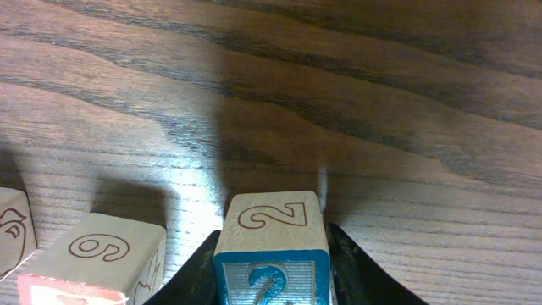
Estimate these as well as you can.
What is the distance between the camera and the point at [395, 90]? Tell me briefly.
About 0.082 meters from the camera.
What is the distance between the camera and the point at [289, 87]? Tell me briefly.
About 0.084 meters from the camera.
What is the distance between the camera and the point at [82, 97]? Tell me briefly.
About 0.087 meters from the camera.
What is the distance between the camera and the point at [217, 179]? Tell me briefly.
About 0.095 meters from the camera.
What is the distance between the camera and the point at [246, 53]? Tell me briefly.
About 0.081 meters from the camera.
